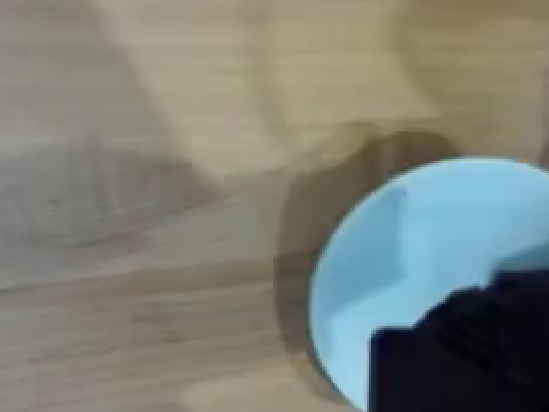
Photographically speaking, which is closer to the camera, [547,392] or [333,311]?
[547,392]

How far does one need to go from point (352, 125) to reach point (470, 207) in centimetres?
5.3

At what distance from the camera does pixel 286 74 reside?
0.845 ft

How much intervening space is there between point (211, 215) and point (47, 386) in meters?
0.08

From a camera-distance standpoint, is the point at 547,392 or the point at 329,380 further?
the point at 329,380

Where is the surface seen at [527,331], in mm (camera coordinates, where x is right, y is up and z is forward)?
(56, -27, 157)

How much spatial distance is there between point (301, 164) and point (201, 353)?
0.08 m

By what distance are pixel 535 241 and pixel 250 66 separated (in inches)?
4.67

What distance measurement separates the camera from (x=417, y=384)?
0.481ft

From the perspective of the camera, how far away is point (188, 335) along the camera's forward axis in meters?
0.26

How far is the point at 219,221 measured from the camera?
0.26 meters

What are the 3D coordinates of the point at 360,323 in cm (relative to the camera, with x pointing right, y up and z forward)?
(3.2, -4.4, 27.4)

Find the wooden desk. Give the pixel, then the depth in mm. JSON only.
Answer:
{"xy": [9, 176], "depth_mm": 223}

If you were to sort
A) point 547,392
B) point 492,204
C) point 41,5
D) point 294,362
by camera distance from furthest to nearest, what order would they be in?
point 294,362
point 492,204
point 41,5
point 547,392

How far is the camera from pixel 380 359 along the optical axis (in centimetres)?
15.4

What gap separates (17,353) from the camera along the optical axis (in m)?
0.24

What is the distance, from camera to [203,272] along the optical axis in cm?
26.1

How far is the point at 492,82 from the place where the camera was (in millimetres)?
305
